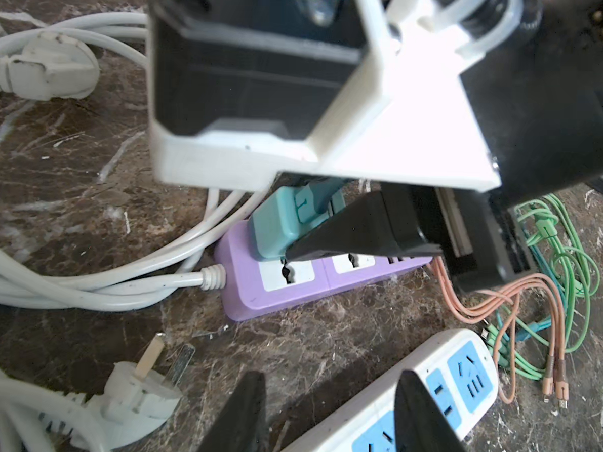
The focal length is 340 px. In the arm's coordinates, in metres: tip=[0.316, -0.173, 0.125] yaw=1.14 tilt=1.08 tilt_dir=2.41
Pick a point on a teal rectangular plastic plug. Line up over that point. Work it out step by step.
Teal rectangular plastic plug: at (276, 225)
Spot straight below the gripper: (217, 402)
Error right in the picture ≈ 0.000 m
Error up in the picture ≈ 0.068 m
Picture right, in the arm's axes = (cos(yaw), sin(yaw)) = (cos(1.14), sin(1.14)) = (0.418, 0.909)
Picture up, in the arm's axes = (-sin(yaw), cos(yaw)) = (-0.909, 0.418)
Move = error right × picture right + error up × picture up = 0.000 × (0.418, 0.909) + 0.068 × (-0.909, 0.418) = (-0.062, 0.028) m
Target = tip + move = (0.316, -0.173) + (-0.062, 0.028) = (0.254, -0.145) m
Length of the move = √((-0.062)² + 0.028²) = 0.068 m
Lined up already (within 0.02 m)? 0.068 ≥ 0.02, so no
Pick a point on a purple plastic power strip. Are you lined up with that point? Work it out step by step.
Purple plastic power strip: at (248, 296)
Spot straight below the gripper: (217, 402)
Error right in the picture ≈ 0.001 m
Error up in the picture ≈ 0.046 m
Picture right, in the arm's axes = (cos(yaw), sin(yaw)) = (cos(1.14), sin(1.14)) = (0.418, 0.909)
Picture up, in the arm's axes = (-sin(yaw), cos(yaw)) = (-0.909, 0.418)
Move = error right × picture right + error up × picture up = 0.001 × (0.418, 0.909) + 0.046 × (-0.909, 0.418) = (-0.041, 0.020) m
Target = tip + move = (0.316, -0.173) + (-0.041, 0.020) = (0.275, -0.153) m
Length of the move = √((-0.041)² + 0.020²) = 0.046 m
Lined up (within 0.02 m)? 0.046 ≥ 0.02, so no
